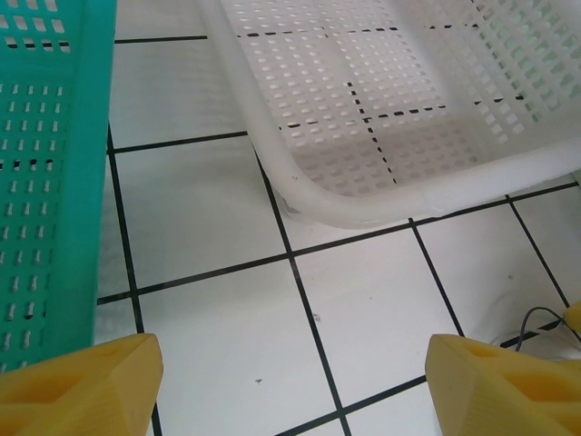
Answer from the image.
point (x=246, y=318)–the white basket at (x=381, y=204) distance = 12 centimetres
the white basket at (x=381, y=204)/point (x=246, y=318) farther from lens = Point (x=246, y=318)
distance camera to point (x=205, y=249) = 23 centimetres
point (x=471, y=94) camera range = 32 centimetres
point (x=41, y=242) range from camera = 21 centimetres
